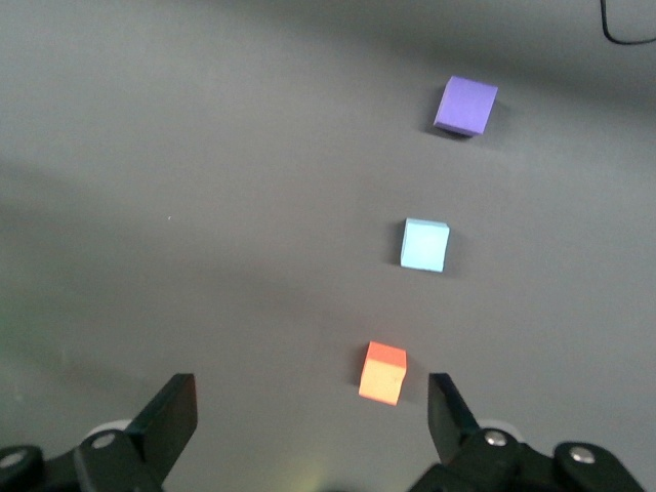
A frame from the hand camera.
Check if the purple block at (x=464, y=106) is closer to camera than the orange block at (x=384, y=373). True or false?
true
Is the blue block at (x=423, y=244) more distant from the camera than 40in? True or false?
false
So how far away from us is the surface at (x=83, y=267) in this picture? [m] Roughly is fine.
0.71
